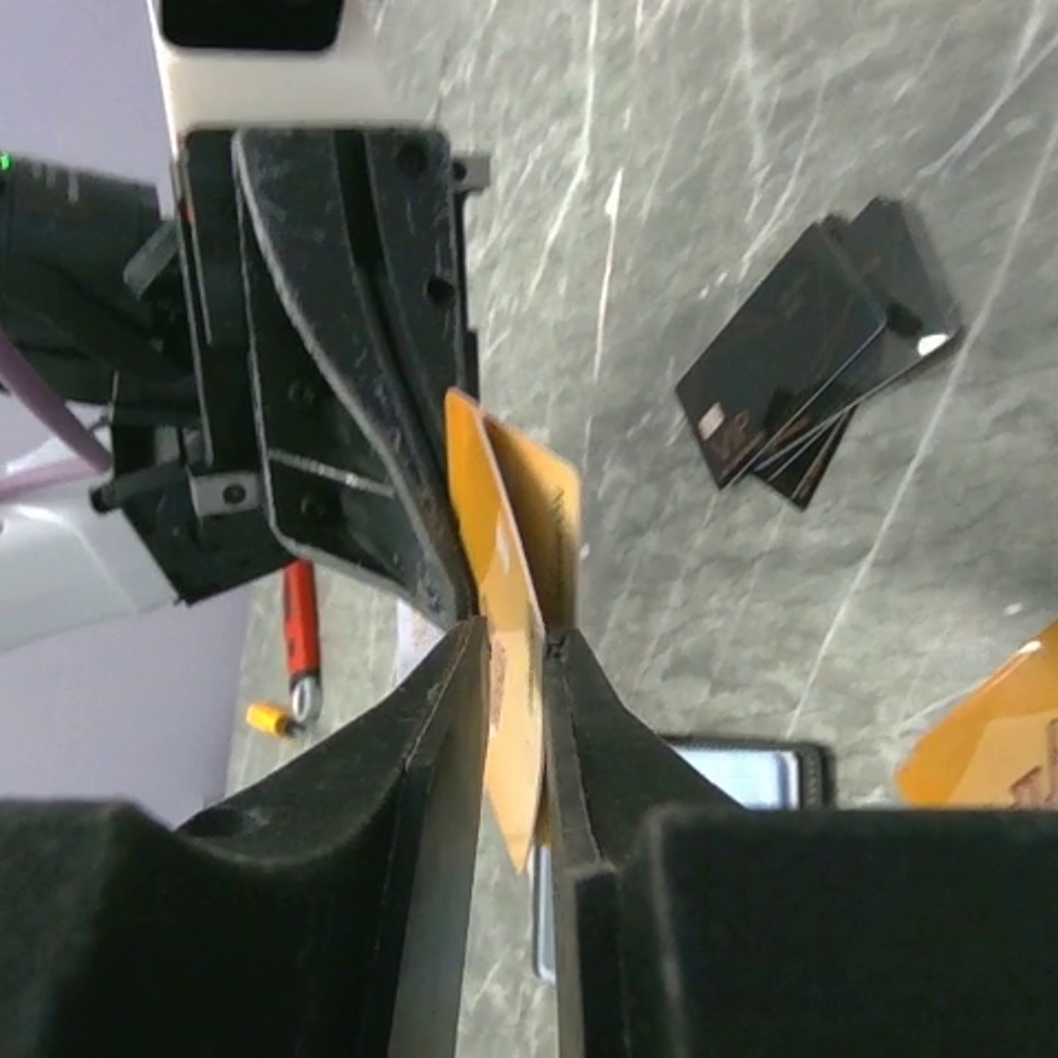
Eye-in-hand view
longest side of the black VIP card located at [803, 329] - 3.2 inches.
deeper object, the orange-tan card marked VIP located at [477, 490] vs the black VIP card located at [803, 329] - The black VIP card.
